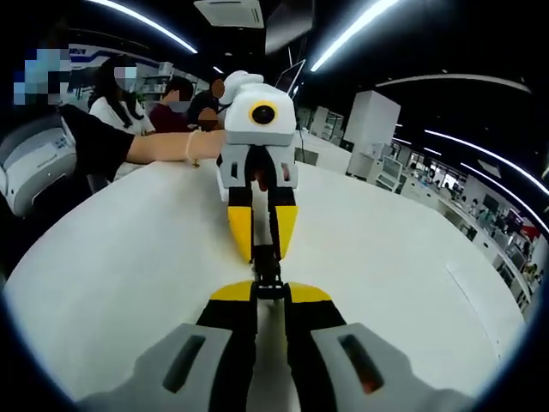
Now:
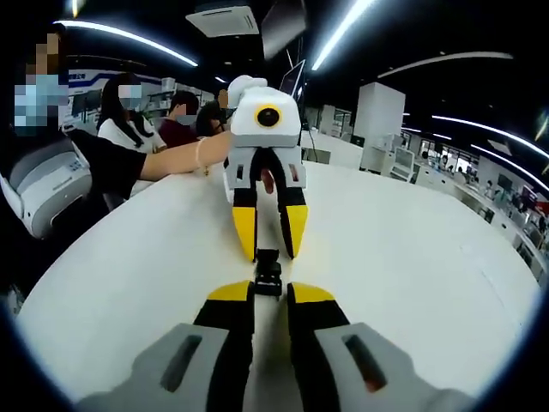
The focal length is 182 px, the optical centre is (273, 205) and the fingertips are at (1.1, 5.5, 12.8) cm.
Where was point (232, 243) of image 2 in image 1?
[226, 241]
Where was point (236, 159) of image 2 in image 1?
[230, 156]
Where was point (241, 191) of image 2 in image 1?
[236, 190]
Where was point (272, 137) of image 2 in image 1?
[266, 135]
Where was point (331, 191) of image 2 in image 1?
[319, 194]
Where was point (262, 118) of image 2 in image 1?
[257, 115]
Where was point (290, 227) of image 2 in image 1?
[278, 227]
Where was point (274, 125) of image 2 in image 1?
[268, 123]
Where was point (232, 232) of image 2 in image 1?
[225, 230]
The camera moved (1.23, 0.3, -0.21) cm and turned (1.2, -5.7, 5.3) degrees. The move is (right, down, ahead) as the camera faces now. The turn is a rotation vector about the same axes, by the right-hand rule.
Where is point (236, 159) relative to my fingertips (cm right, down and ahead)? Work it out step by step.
Same point in image 1: (230, 156)
Lens distortion: small
With the camera's turn undone = (230, 156) rotated by (-1.2, 5.7, -5.3) degrees = (245, 164)
Disparity in x = 245 − 236 = 9 px, too small to triangulate
Estimated depth ≈ 18.0 cm
Right of the camera ≈ -3.8 cm
Down from the camera ≈ -4.7 cm
Offset = (right, down, depth) − fingertips = (-3.8, -4.7, 18.0) − (1.1, 5.5, 12.8) = (-4.9, -10.2, 5.2) cm
If I closed now, would that point be between the fingertips? no
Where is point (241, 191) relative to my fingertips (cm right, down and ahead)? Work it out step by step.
Same point in image 1: (236, 190)
Lens distortion: small
With the camera's turn undone = (236, 190) rotated by (-1.2, 5.7, -5.3) degrees = (254, 197)
Disparity in x = 254 − 241 = 13 px
Pixels from centre = 254 − 273 = -19 px
Depth = (focal length × move right − pixels from centre × move ahead) ÷ disparity = (182 × 1.23 − (-19) × (-0.21)) ÷ 13 = (223.86 − 3.99) ÷ 13 = 219.87 ÷ 13 = 16.9 cm
Right of the camera = (x − centre x) × depth ÷ focal length = (241 − 273) × 16.9 ÷ 182 = -3.0 cm
Down from the camera = (y − centre y) × depth ÷ focal length = (191 − 205) × 16.9 ÷ 182 = -1.3 cm
Offset = (right, down, depth) − fingertips = (-3.0, -1.3, 16.9) − (1.1, 5.5, 12.8) = (-4.1, -6.8, 4.1) cm
If I closed now, would that point be between the fingertips? no
